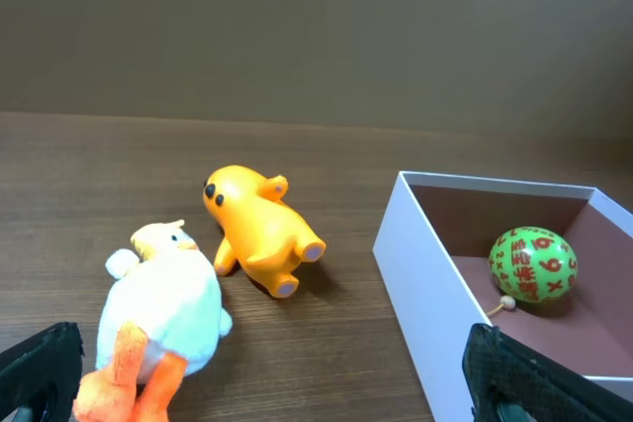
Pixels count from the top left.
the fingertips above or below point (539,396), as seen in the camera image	Above.
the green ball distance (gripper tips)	0.311m.
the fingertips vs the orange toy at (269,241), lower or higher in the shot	Lower.
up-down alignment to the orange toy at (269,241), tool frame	Down 0.090m.
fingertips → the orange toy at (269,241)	0.211m.
